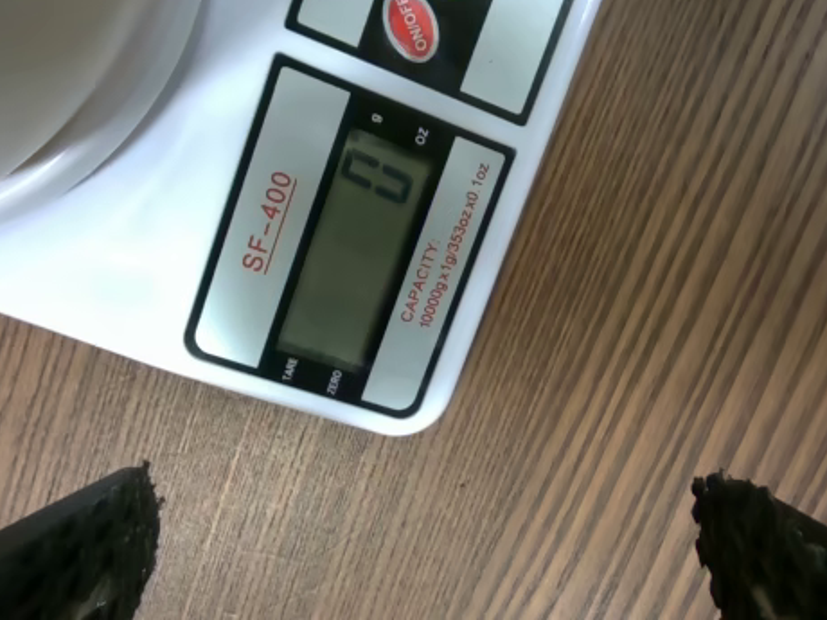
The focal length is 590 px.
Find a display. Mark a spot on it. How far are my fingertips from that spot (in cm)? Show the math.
Where the fingertips would meet: at (436, 504), depth: about 9.5 cm
Display: at (351, 272), depth: about 13.1 cm
Forward = object depth - fingertip depth = 13.1 - 9.5 = 3.6 cm
Right of the fingertips: about -2.0 cm
Down from the fingertips: about -4.0 cm
Total distance = sqrt(forward^2 + right^2 + down^2) = sqrt(3.6^2 + (-2.0)^2 + (-4.0)^2) = 5.7 cm
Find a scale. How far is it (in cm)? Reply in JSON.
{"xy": [270, 254], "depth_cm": 12.8}
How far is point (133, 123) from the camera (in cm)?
11.8
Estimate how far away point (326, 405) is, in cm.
13.6
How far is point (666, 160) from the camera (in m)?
0.149
